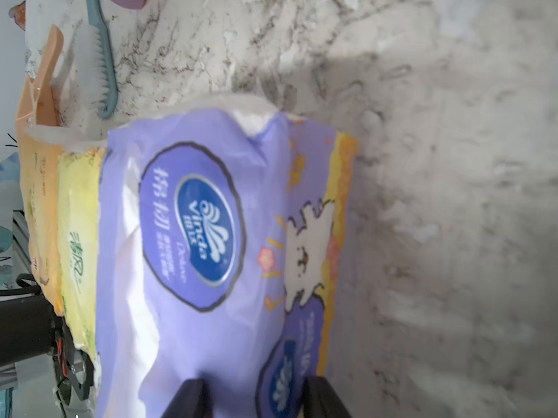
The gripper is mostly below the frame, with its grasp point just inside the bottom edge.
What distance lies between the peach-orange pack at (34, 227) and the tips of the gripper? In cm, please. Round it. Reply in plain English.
I estimate 21 centimeters.
